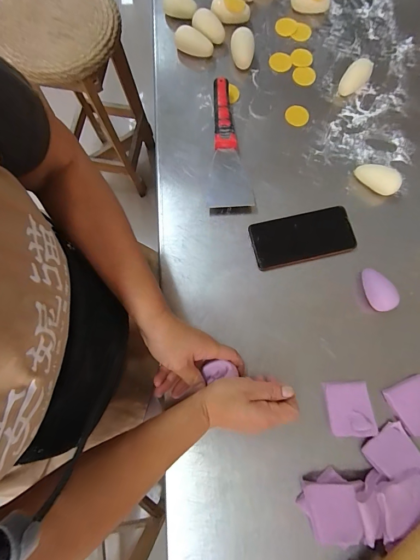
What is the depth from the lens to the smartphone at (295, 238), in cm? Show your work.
Opposite edges: (252, 248), (351, 226)
Actual span parallel to the image plane ≈ 15.8 cm
Span in the image = √((351 - 252)² + (248 - 226)²) = 101 px
Focal length ≈ 310 px
Depth = focal length × actual span / span in the image = 310 × 15.8 / 101 = 48.5 cm
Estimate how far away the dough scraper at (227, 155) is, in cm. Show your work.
Opposite edges: (225, 78), (225, 212)
Actual span parallel to the image plane ≈ 21.9 cm
Span in the image = 212 - 78 = 134 px
Depth = focal length × actual span / span in the image = 310 × 21.9 / 134 = 50.7 cm
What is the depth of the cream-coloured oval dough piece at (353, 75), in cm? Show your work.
Opposite edges: (368, 58), (342, 97)
Actual span parallel to the image plane ≈ 8.1 cm
Span in the image = √((368 - 342)² + (97 - 58)²) = 47 px
Depth = focal length × actual span / span in the image = 310 × 8.1 / 47 = 53.4 cm
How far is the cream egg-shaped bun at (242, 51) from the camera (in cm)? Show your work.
Opposite edges: (242, 26), (242, 70)
Actual span parallel to the image plane ≈ 7.9 cm
Span in the image = 70 - 26 = 44 px
Depth = focal length × actual span / span in the image = 310 × 7.9 / 44 = 55.7 cm
